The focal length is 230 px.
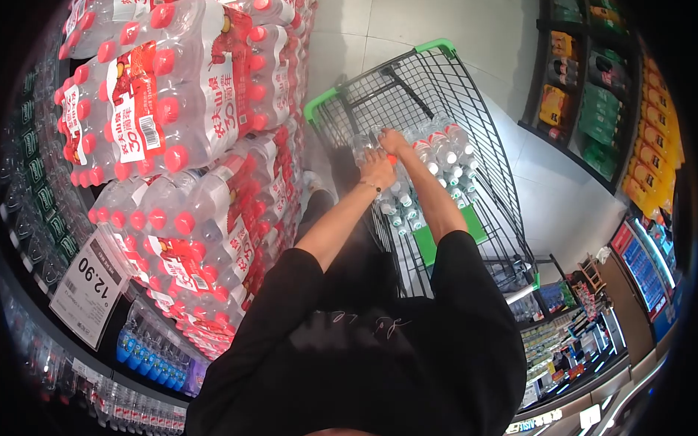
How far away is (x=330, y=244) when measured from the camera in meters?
0.388

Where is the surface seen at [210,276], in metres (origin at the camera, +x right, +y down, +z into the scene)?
(-0.241, 0.102, 0.337)

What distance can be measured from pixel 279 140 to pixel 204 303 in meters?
0.448

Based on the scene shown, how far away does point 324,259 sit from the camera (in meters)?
0.384

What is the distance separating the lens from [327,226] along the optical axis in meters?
0.390

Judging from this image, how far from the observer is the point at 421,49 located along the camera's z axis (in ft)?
1.119

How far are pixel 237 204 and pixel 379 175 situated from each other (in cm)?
31.5

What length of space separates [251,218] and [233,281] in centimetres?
14.2

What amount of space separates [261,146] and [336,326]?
418 mm

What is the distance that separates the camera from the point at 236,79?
27.0cm

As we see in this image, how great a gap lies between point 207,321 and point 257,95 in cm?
49.0

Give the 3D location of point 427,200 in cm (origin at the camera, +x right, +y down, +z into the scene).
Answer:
(16.1, -3.7, 45.2)

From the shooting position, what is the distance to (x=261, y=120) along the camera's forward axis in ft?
1.298

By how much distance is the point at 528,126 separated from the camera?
995 millimetres

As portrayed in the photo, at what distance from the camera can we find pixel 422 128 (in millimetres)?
716

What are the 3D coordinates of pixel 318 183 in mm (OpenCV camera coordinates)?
(-167, -191, 1231)

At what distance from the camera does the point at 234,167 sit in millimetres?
369
